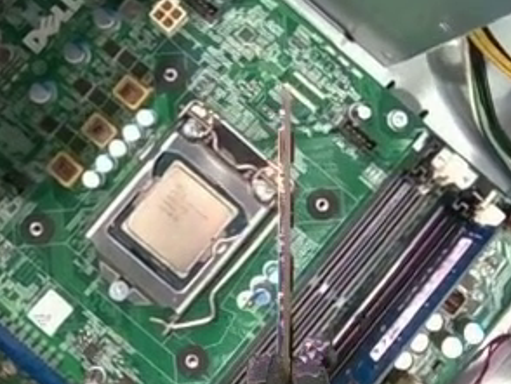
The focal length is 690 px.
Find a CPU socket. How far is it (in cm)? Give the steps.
Pixel: (190, 212)
Endpoints: (130, 285), (245, 142)
Apparent size = sqrt((245 - 130)^2 + (285 - 142)^2) = 184 px
True size ≈ 6.7 cm
Distance from the camera = focal length * true size / apparent size = 690 * 6.7 / 184 = 25.1 cm
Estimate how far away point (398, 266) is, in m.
0.253
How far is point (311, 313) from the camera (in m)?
0.252
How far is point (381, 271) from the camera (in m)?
0.253
